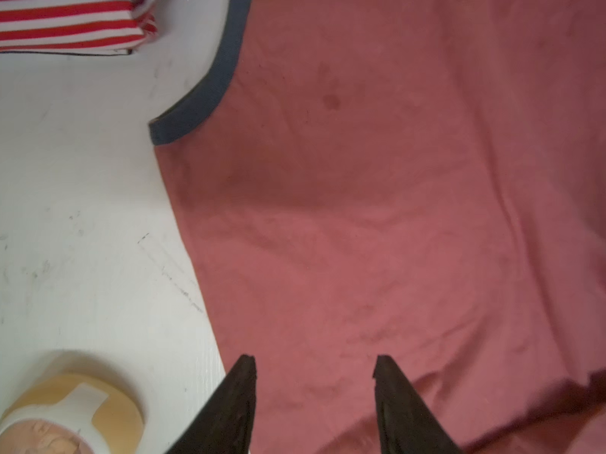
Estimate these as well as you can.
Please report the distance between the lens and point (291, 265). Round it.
Looks like 22cm.
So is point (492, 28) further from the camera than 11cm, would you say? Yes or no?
yes
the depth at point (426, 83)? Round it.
Estimated at 21cm.
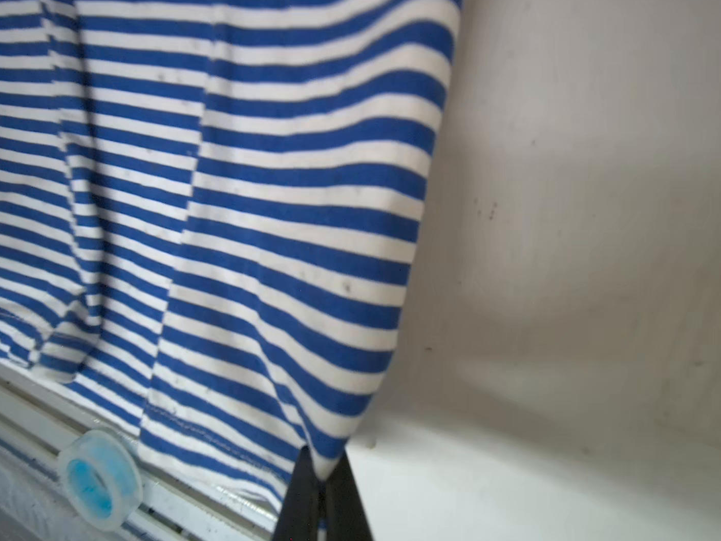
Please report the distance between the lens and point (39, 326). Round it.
Looks like 14cm.
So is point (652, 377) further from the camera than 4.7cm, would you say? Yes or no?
yes
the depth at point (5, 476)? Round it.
Estimated at 22cm.
